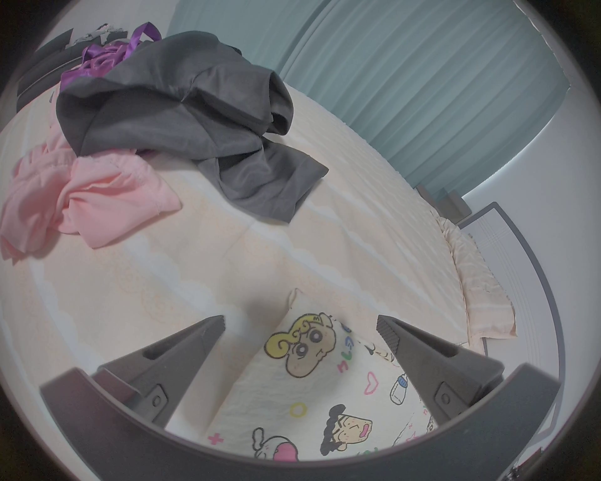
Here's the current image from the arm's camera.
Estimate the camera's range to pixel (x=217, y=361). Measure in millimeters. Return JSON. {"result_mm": 76}
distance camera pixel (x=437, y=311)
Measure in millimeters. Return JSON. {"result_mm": 254}
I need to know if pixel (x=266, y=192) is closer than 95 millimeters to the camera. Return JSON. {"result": false}
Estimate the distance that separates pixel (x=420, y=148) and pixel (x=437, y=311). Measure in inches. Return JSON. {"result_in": 49.2}
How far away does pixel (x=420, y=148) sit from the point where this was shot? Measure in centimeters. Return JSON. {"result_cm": 94.2}
